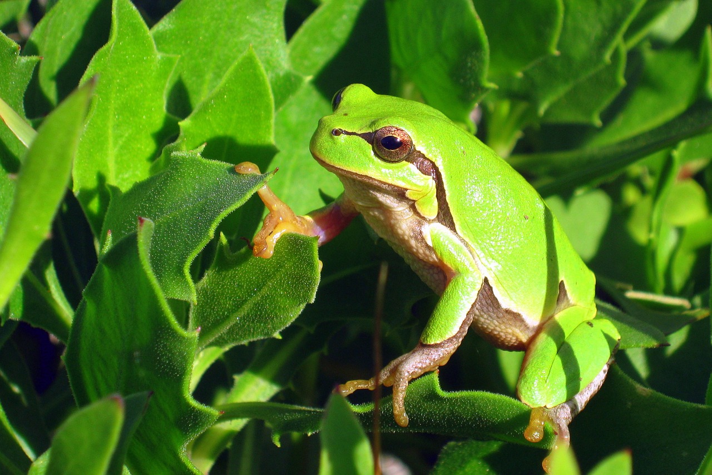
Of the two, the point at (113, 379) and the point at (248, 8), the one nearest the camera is the point at (113, 379).
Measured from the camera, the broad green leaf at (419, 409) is 9.3 centimetres away.
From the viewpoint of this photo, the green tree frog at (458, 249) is 11.3 centimetres away.
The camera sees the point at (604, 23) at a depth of 12.3 centimetres.
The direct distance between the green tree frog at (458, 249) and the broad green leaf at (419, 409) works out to 2.5 centimetres.
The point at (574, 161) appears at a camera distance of 13.3 centimetres.
